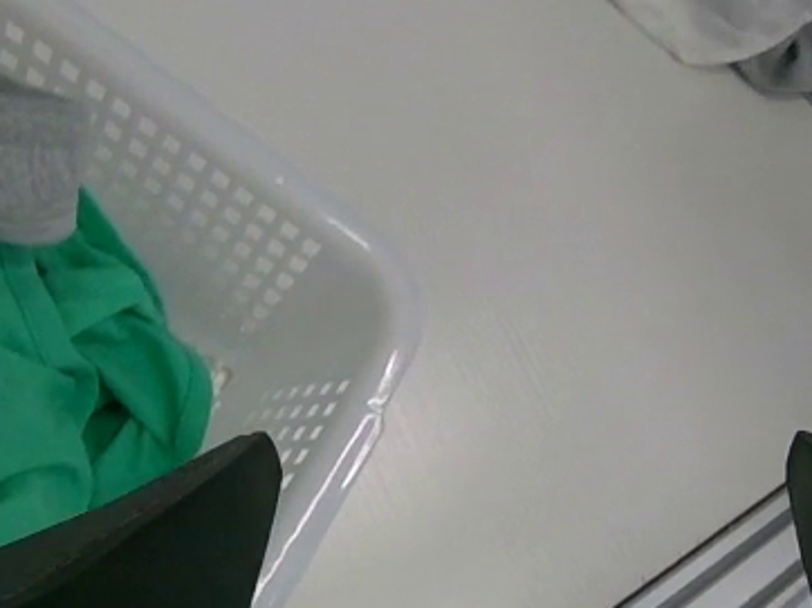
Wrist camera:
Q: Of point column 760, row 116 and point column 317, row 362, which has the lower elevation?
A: point column 760, row 116
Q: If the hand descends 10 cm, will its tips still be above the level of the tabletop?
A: yes
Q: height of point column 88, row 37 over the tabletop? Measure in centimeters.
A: 10.5 cm
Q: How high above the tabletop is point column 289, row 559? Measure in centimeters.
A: 10.4 cm
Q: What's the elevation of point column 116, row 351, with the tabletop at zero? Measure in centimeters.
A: 5.5 cm
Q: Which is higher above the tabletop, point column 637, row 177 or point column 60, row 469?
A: point column 60, row 469
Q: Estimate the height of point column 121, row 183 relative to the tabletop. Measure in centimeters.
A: 5.9 cm
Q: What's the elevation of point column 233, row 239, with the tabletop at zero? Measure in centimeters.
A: 6.9 cm
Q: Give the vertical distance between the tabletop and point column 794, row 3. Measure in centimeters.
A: 4.6 cm
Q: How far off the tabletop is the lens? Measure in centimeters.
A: 40.9 cm
